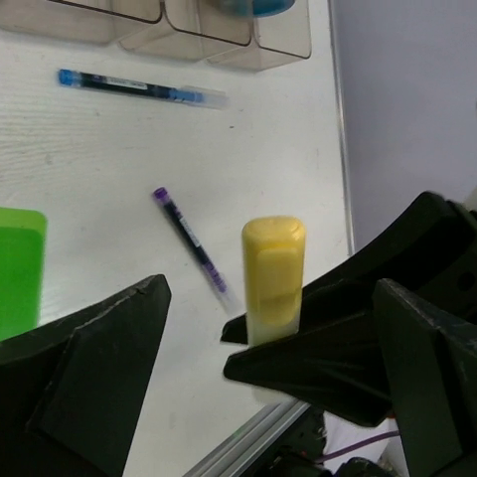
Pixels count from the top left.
Looking at this wrist camera image, in which direction, left or right, would the purple pen at column 187, row 238 have to be shifted to sit in line with the gripper? right
If the blue pen at column 137, row 86 stays put, which way does the highlighter at column 272, row 278 go to reach it, right or left? left
Does sliding the highlighter at column 272, row 278 across to the purple pen at column 187, row 238 bring it closer to the camera or take it farther from the camera? farther
The blue pen at column 137, row 86 stays put; to reach it, must the highlighter at column 272, row 278 move farther from the camera or closer to it? farther
Image-space vertical direction needed to move the highlighter at column 272, row 278 onto the blue pen at column 137, row 86: up or down? up
Relative to the photo, should the blue pen at column 137, row 86 be pushed down or up so it arrives at the purple pen at column 187, row 238? down
